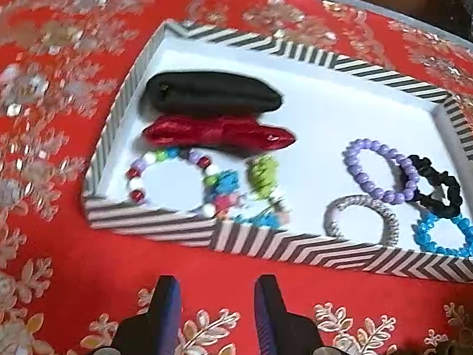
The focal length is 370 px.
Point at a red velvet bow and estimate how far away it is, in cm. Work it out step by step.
Location: (173, 130)
Edges: (146, 128), (295, 137)
Span in the image = √((295 - 146)² + (137 - 128)²) = 149 px
True span ≈ 10.8 cm
Distance from the camera = focal length · true span / span in the image = 370 · 10.8 / 149 = 26.8 cm
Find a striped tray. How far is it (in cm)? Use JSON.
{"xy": [109, 208], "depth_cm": 20.9}
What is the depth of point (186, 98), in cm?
27.6
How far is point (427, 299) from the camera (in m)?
0.234
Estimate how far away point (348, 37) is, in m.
0.480
